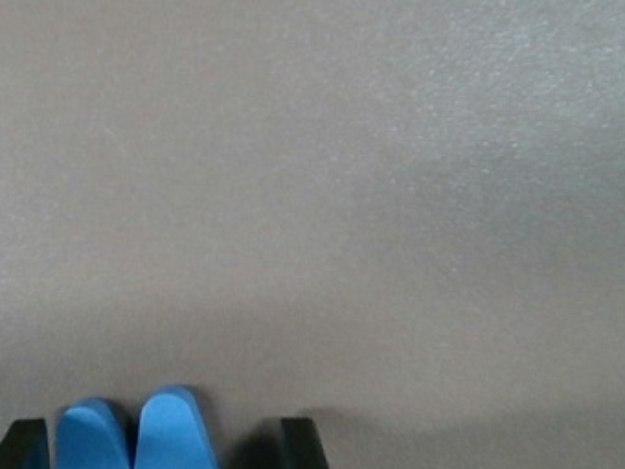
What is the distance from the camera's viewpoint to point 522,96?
16.5cm

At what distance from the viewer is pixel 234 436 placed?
162 millimetres

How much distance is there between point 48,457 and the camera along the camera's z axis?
0.505ft

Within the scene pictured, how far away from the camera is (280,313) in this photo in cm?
16.2

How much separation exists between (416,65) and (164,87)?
5.8 cm

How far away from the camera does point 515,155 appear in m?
0.17

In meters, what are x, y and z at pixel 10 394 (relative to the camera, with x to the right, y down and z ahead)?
(-0.070, 0.037, 0.159)

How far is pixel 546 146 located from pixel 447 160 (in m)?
0.02

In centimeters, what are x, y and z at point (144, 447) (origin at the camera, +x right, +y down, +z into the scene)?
(-3.6, 4.6, 15.3)

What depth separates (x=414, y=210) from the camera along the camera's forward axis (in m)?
0.16

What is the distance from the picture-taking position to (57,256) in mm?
160

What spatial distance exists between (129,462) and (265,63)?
3.70 inches

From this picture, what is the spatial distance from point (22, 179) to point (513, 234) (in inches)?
4.42

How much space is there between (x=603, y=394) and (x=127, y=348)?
0.10 m

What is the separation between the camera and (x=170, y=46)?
6.31 inches

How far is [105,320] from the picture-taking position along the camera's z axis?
0.16 metres

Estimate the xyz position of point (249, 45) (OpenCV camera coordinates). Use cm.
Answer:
(-1.5, -4.4, 16.1)

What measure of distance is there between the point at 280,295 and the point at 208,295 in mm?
16
